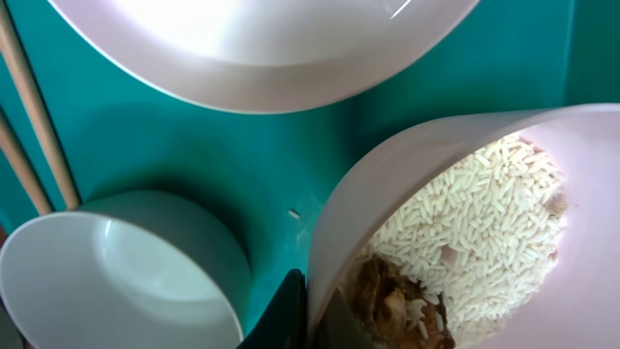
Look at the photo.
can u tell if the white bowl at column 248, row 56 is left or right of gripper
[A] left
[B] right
[A] left
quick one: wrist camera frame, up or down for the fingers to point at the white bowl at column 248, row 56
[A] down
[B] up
[B] up
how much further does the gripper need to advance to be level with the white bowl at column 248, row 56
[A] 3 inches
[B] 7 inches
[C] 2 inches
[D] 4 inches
[A] 3 inches
